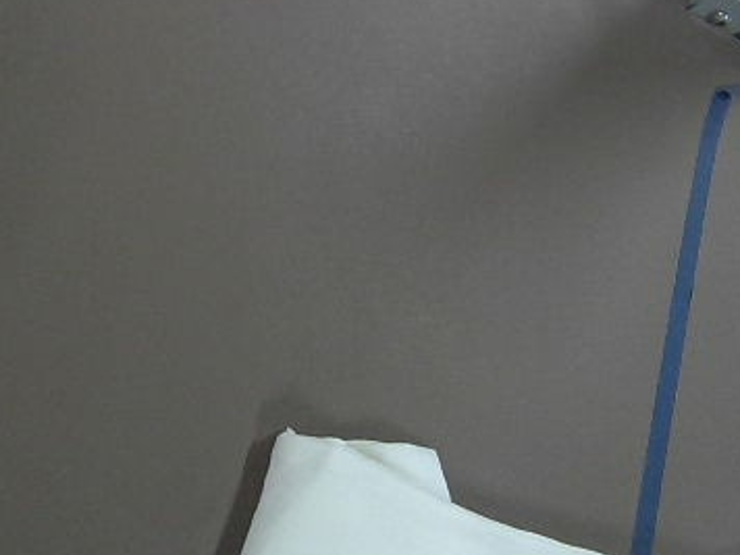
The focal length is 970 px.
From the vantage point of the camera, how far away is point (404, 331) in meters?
0.36

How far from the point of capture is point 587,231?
0.41 meters

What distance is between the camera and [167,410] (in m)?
0.31

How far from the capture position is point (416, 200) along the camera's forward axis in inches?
14.82

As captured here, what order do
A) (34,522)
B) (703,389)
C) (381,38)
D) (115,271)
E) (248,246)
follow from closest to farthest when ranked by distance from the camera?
(34,522), (115,271), (248,246), (381,38), (703,389)

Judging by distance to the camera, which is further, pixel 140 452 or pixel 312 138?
pixel 312 138

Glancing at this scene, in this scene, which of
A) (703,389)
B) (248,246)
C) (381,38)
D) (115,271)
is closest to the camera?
(115,271)

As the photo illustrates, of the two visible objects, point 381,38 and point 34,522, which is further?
point 381,38

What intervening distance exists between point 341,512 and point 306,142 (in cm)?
13.3

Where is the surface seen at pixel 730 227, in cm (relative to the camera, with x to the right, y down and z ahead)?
(16.3, -2.3, 45.4)

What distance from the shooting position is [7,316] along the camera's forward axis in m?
0.29

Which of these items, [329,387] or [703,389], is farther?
[703,389]

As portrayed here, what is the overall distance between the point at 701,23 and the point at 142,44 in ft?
0.91

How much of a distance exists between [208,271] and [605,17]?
229 millimetres

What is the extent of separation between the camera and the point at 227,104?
345 mm

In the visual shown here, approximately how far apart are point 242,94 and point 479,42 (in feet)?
0.37

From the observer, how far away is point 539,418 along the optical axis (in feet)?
1.26

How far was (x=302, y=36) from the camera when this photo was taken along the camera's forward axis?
366 millimetres

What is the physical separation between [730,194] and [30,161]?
1.032 feet

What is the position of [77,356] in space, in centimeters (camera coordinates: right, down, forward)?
(-9.3, 2.5, 30.4)

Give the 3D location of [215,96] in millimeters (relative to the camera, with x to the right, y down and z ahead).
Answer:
(-56, -65, 344)

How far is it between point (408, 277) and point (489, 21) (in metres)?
0.12

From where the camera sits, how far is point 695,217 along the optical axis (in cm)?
44.5
